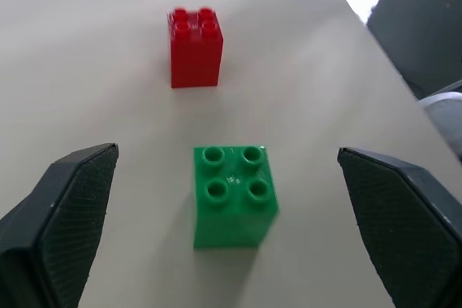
**Camera distance of the red cube at column 195, row 46?**
19.2 centimetres.

**What would a ruler say the red cube at column 195, row 46 is, lengthwise?**
4.9 centimetres.

**Is the green cube at column 234, row 195 more than 6.3 centimetres wide, edge to edge? True or false?**
False.

**How wide is the red cube at column 195, row 46, for grasping purposes?**
3.2 centimetres.

